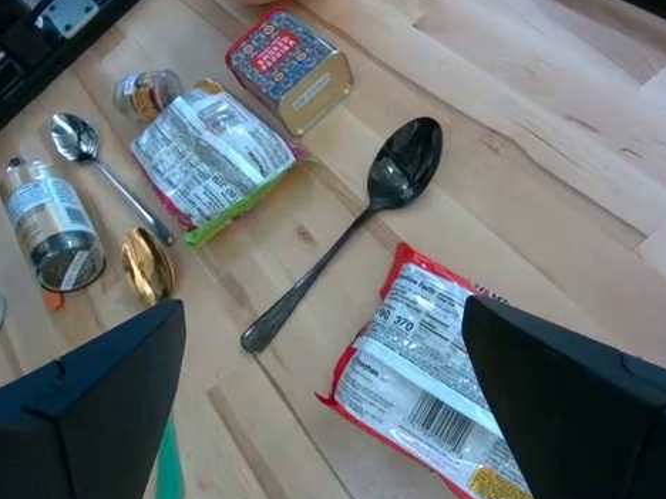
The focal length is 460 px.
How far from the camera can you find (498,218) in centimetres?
31.1

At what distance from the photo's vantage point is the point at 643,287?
276mm

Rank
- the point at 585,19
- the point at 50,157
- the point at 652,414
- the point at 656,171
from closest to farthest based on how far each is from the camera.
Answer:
1. the point at 652,414
2. the point at 656,171
3. the point at 585,19
4. the point at 50,157

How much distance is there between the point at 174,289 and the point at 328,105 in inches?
7.47

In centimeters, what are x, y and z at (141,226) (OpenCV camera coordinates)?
(-16.6, -2.0, 38.9)

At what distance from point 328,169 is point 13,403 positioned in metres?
0.314

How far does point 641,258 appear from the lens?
28.2 cm

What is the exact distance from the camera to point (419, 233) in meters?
0.322

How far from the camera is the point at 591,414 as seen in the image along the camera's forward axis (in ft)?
0.256

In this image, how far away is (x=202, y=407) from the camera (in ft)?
1.048

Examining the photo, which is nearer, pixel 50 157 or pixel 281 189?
pixel 281 189

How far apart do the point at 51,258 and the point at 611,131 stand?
1.318ft

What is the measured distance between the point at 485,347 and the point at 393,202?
0.725 ft

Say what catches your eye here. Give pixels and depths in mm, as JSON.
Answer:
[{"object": "red-and-white food packet", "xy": [436, 368], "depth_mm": 260}]

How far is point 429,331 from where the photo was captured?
0.879ft

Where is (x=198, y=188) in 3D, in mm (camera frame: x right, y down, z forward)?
(-101, -46, 340)

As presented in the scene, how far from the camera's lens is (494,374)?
0.352 feet

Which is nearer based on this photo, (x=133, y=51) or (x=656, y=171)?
(x=656, y=171)
